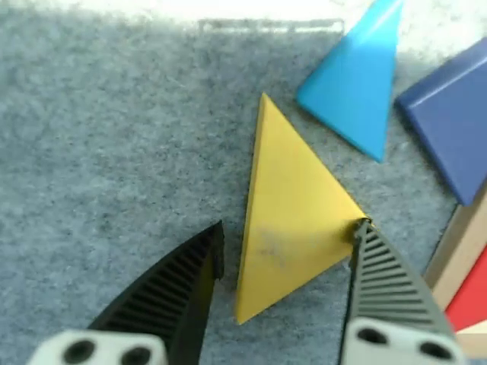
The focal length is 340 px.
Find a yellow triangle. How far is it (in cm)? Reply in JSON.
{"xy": [293, 220], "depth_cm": 12.1}
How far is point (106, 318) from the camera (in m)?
0.08
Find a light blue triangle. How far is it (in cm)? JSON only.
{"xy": [354, 84], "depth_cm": 9.6}
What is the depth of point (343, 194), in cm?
11.7
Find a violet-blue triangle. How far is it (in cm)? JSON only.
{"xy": [449, 122], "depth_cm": 10.2}
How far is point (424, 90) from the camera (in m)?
0.10
